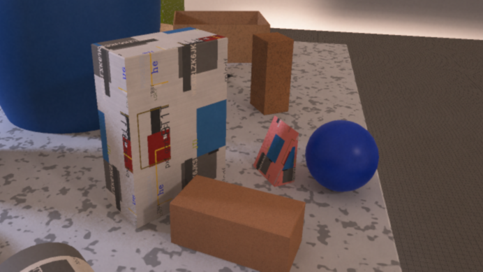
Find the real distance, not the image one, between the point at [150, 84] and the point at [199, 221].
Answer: 10.7 cm
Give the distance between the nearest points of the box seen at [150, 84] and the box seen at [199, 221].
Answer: 1.3 cm
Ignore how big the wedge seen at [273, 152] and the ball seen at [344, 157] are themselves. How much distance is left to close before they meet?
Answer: 0.8 cm
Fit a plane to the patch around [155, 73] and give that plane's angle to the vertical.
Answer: 0°
